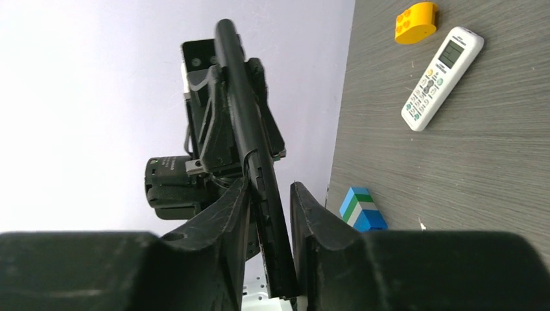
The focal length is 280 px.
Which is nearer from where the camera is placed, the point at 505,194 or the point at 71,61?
the point at 505,194

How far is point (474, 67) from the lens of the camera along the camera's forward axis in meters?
0.326

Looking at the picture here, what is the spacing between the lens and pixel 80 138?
2.107 ft

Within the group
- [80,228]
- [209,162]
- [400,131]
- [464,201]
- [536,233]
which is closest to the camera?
[209,162]

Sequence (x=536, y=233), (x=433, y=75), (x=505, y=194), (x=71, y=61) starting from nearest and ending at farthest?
(x=536, y=233)
(x=505, y=194)
(x=433, y=75)
(x=71, y=61)

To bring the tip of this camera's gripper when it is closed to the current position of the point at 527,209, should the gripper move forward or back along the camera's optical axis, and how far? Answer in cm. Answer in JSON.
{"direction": "forward", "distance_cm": 10.7}

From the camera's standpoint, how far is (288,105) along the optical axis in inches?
28.29

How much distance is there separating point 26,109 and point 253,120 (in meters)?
0.733

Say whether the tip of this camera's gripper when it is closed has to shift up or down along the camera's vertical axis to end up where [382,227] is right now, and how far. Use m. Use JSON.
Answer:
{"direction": "down", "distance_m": 0.097}

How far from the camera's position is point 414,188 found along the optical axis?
40.1 centimetres

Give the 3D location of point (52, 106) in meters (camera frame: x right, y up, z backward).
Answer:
(-0.504, 0.112, -0.623)

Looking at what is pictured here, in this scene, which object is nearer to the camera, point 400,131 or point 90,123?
point 400,131

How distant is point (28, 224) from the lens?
64.9 cm

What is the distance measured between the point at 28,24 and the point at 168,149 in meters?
0.386

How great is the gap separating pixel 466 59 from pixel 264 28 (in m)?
0.488

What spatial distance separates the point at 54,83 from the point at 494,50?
0.799m

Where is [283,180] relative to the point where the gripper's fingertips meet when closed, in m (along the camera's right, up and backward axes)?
(0.020, -0.046, -0.593)

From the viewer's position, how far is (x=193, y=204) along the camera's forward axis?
0.298m

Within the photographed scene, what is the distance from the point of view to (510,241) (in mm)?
34

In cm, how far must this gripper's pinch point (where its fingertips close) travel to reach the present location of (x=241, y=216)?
5.0

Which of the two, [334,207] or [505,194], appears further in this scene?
[334,207]

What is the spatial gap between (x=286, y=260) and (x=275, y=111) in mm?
626

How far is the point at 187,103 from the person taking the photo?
260 millimetres

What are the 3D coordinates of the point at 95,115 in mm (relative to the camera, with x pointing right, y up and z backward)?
(-417, 96, -641)

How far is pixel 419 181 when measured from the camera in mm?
394

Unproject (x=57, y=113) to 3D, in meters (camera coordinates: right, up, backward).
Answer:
(-0.496, 0.097, -0.627)

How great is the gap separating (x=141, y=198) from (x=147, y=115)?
20.3 cm
